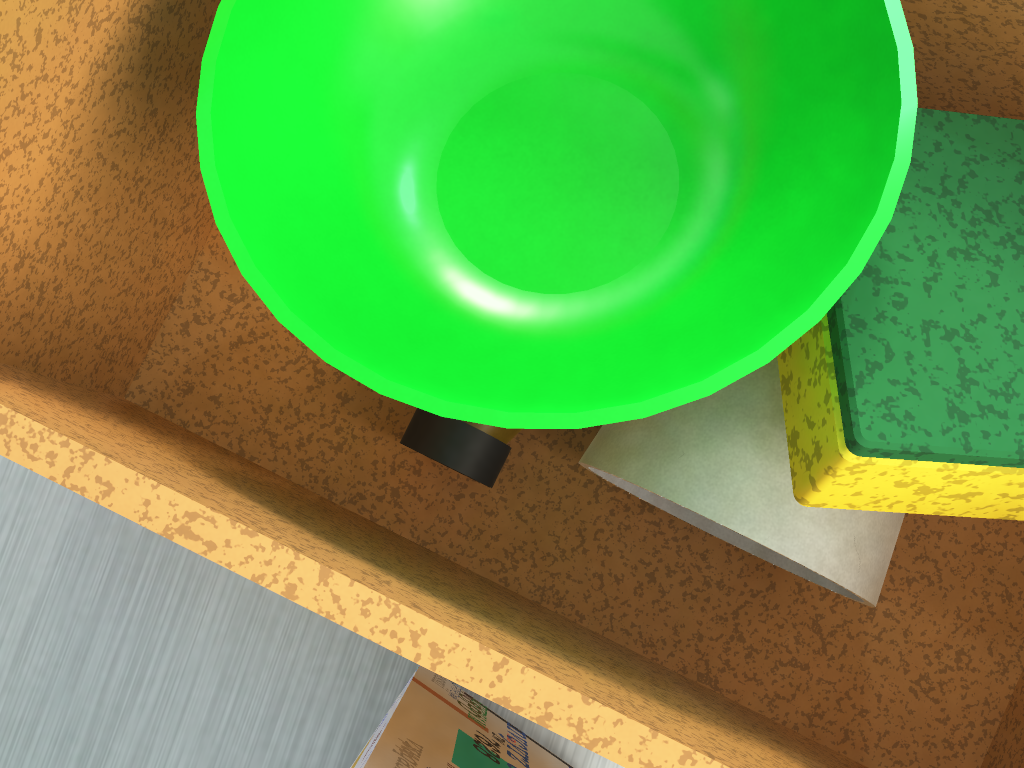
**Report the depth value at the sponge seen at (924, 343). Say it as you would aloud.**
Twenty-four centimetres.

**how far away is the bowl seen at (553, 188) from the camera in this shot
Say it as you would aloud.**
Twenty-seven centimetres.

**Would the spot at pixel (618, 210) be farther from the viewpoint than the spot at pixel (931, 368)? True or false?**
True.

